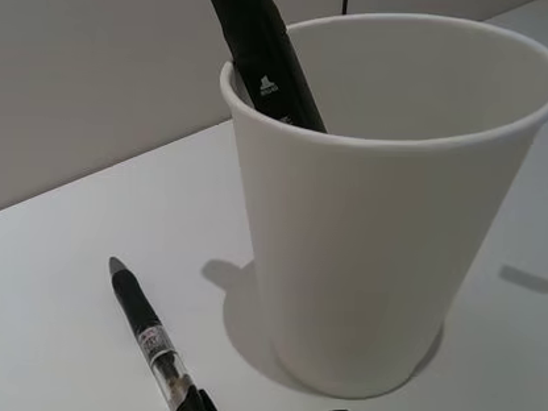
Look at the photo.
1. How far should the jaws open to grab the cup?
80 millimeters
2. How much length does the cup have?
119 millimeters
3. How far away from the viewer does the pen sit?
190 millimeters
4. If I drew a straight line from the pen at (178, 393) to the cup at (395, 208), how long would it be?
106 millimeters
